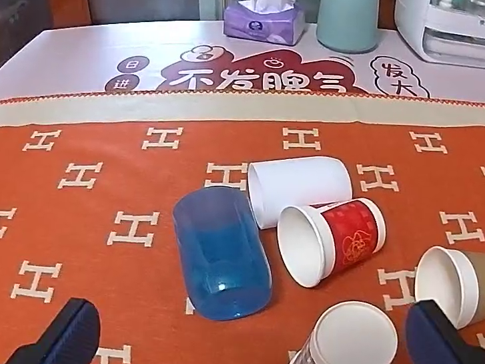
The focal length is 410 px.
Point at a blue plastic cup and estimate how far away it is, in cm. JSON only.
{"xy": [221, 262], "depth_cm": 31.9}
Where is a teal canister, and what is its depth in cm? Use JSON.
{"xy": [347, 9], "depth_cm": 66.2}
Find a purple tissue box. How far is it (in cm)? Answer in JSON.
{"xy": [265, 20], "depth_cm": 71.1}
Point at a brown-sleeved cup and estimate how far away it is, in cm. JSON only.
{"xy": [471, 284], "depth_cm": 28.8}
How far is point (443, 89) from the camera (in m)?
0.639
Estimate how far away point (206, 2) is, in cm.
84.0
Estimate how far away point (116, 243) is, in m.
0.395
